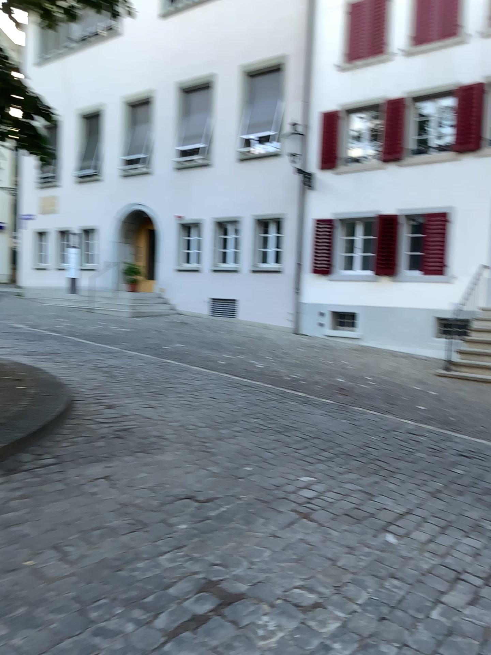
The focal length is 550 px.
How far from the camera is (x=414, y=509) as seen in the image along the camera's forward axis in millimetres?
3666

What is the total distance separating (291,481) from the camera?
13.0 ft

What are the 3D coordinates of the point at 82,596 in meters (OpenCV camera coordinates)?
(-0.66, 1.12, 2.23)

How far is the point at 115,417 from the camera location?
493cm

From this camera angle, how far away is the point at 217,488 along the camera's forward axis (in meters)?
3.61

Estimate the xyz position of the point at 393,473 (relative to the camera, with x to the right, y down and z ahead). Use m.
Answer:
(1.21, 1.24, 4.43)

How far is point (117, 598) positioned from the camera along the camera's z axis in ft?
7.36

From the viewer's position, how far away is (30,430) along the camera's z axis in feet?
13.5

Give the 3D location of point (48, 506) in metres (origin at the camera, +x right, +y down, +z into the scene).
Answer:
(-1.08, 1.03, 3.02)

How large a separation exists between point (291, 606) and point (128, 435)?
8.07 ft

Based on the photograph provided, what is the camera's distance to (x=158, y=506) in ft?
10.5

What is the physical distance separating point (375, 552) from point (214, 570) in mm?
925

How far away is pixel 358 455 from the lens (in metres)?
4.82

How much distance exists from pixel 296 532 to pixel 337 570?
43 centimetres

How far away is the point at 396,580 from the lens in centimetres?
265
